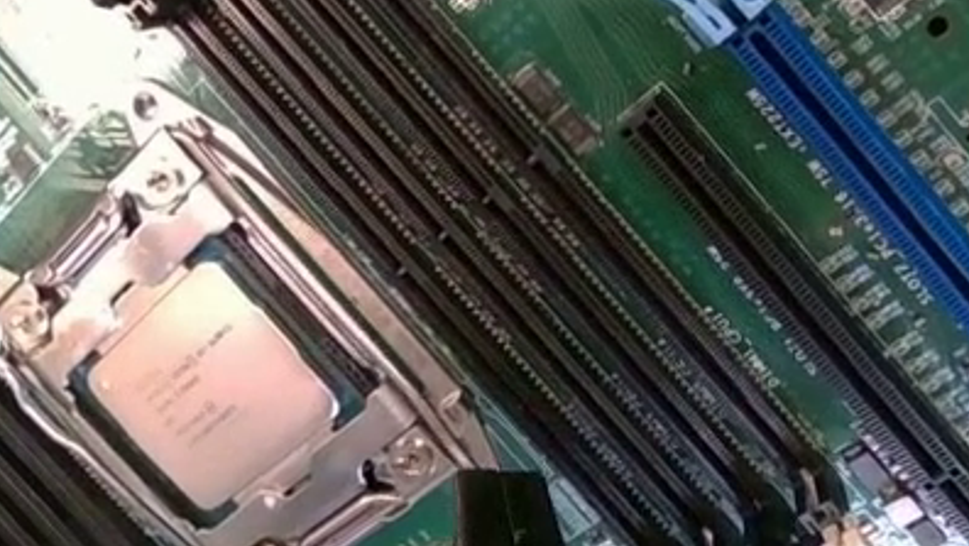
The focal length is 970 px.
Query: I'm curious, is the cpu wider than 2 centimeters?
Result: yes
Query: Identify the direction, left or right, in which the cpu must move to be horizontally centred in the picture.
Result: right
